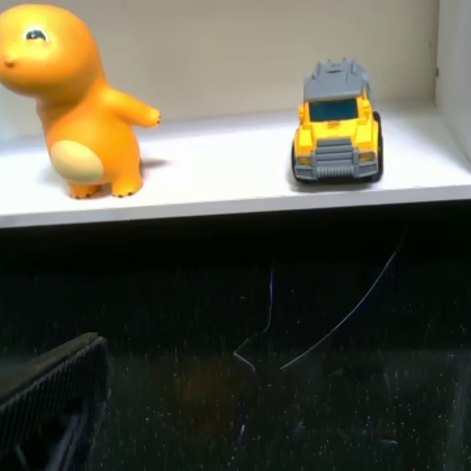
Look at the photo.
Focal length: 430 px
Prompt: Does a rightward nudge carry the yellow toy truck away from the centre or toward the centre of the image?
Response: away from the centre

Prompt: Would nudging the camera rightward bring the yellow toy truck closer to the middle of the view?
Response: yes

